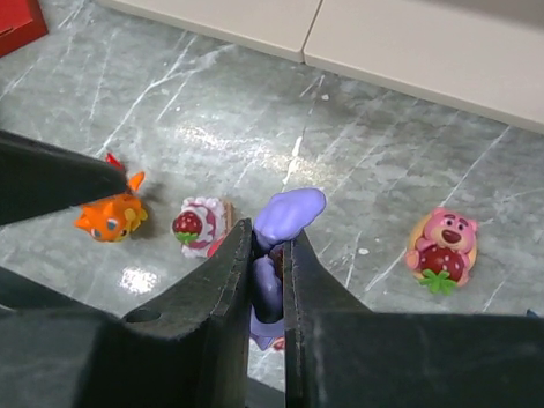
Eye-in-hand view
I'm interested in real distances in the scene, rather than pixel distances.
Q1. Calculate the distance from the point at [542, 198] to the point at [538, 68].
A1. 10.5 centimeters

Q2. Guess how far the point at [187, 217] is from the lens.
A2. 35.4 centimeters

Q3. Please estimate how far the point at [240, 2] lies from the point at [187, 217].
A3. 20.8 centimeters

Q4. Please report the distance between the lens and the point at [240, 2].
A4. 41.1 centimeters

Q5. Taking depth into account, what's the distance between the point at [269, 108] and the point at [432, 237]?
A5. 18.6 centimeters

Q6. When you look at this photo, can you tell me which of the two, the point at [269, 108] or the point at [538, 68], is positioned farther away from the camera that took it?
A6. the point at [269, 108]

